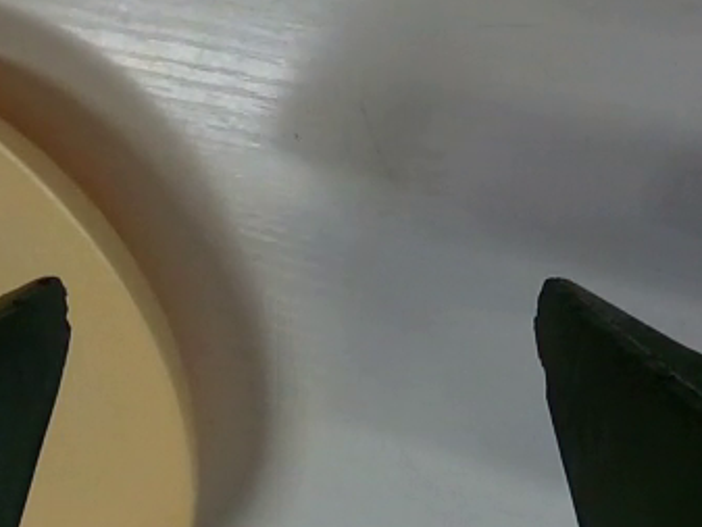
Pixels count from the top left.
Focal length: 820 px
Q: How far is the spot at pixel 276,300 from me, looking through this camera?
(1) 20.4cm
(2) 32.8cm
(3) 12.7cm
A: (1)
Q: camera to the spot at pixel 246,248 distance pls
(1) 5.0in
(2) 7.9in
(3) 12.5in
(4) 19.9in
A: (2)
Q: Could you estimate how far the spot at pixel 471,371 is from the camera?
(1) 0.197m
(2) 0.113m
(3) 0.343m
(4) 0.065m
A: (1)
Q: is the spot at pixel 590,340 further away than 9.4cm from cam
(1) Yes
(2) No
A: (1)
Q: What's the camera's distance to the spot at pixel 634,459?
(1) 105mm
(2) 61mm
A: (1)
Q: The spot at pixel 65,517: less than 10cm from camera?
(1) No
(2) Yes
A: (1)
